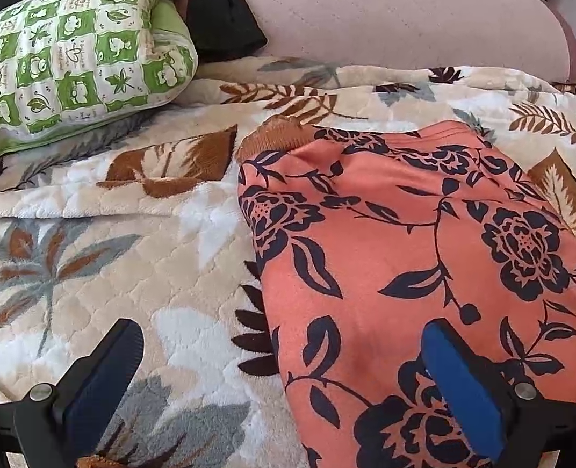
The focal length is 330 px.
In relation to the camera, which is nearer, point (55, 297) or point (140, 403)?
point (140, 403)

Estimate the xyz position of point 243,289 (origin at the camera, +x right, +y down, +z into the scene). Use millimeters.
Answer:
(-29, 37, 213)

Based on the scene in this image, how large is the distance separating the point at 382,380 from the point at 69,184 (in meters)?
0.296

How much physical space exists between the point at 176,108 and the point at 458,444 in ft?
1.366

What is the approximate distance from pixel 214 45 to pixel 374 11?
0.230m

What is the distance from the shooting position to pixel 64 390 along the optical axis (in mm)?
64

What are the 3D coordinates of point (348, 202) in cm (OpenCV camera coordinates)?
(3.7, -1.9, 19.8)

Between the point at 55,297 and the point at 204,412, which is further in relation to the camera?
the point at 55,297

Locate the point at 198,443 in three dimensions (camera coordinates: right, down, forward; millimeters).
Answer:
(-47, 111, 145)

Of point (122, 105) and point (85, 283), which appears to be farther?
point (122, 105)

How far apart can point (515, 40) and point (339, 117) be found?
39.5 centimetres

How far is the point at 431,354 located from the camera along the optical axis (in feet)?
0.320

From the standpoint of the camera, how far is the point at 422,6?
0.379 meters

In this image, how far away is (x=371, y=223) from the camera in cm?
17.5

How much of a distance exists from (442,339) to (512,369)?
65 millimetres

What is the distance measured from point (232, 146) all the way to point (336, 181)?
0.107m

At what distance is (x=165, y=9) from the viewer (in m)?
0.366

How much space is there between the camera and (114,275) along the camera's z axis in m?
0.216

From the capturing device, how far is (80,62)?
24.9cm

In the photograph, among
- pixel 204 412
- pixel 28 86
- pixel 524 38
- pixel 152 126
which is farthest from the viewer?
pixel 524 38

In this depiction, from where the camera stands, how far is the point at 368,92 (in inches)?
15.53

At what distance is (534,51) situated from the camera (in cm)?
40.2

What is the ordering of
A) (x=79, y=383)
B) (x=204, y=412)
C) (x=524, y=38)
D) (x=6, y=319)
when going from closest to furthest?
1. (x=79, y=383)
2. (x=204, y=412)
3. (x=6, y=319)
4. (x=524, y=38)
